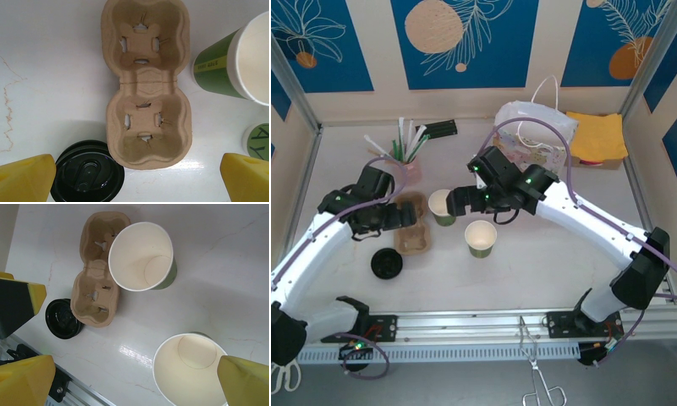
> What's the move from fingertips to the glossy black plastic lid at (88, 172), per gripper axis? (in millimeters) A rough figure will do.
65 millimetres to the left, 111 millimetres down and 88 millimetres forward
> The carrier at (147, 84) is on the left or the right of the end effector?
right
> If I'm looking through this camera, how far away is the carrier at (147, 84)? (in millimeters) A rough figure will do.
195 millimetres
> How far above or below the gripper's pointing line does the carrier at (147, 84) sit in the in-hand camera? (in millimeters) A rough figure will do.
5 millimetres up
